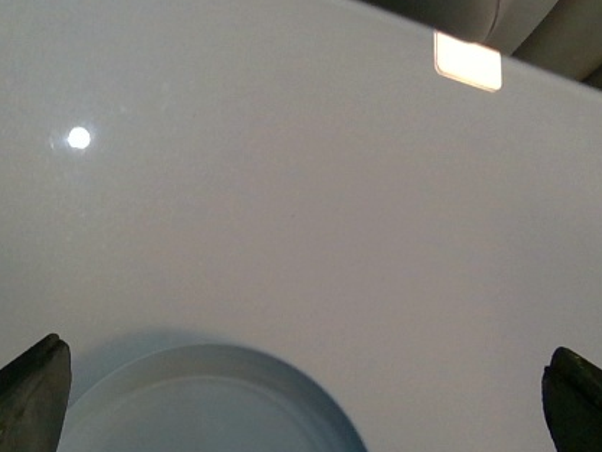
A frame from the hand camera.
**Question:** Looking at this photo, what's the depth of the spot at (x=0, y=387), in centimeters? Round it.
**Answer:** About 8 centimeters from the camera.

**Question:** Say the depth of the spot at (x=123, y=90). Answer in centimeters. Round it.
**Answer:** The camera is 39 centimeters from the spot at (x=123, y=90).

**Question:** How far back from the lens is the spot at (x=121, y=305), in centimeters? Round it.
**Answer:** Roughly 33 centimeters from the viewpoint.

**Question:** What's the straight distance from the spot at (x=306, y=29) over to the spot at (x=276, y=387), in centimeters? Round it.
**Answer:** 30 centimeters

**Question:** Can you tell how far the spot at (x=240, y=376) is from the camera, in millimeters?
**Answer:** The camera is 337 millimeters from the spot at (x=240, y=376).

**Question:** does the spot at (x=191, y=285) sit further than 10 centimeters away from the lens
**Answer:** yes

